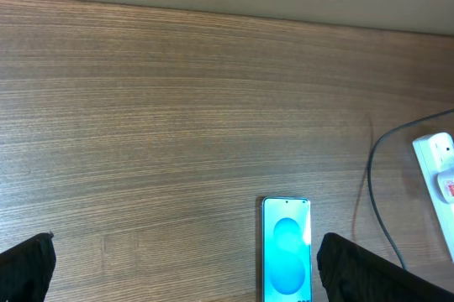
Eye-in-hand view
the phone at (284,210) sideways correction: 126 mm to the right
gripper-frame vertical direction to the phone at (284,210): down
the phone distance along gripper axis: 216 mm
